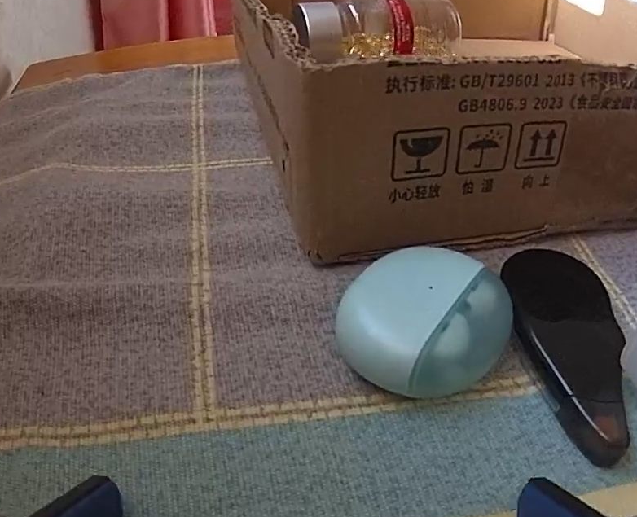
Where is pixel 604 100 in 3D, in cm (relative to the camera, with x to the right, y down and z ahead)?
(10.6, -6.2, 20.6)

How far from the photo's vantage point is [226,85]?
36.8cm

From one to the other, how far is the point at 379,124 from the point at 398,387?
0.08m

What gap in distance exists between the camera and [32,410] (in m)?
0.17

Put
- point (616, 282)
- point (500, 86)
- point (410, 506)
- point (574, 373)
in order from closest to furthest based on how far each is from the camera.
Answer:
1. point (410, 506)
2. point (574, 373)
3. point (500, 86)
4. point (616, 282)

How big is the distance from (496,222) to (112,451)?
0.16m

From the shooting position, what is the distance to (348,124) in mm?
190

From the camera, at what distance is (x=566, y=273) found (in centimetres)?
20.5

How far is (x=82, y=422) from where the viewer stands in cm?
16.6

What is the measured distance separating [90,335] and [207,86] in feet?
0.70

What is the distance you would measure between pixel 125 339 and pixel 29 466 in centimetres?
5.5

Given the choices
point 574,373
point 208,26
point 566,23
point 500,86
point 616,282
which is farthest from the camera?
point 208,26

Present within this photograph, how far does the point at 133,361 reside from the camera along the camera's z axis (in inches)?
7.34

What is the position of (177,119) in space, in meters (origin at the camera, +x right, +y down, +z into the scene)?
(-0.077, -0.078, 0.323)

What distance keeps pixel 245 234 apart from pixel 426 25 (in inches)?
7.07

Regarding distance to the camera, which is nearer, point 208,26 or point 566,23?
point 566,23

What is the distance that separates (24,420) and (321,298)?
0.11 m

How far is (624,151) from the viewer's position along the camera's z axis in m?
0.22

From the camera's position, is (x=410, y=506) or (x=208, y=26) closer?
(x=410, y=506)

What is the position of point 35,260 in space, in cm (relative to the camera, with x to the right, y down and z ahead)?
(-10.9, -0.2, 21.8)

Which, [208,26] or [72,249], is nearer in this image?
[72,249]

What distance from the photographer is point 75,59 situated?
1.446 ft

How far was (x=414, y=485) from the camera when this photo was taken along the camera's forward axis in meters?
0.15
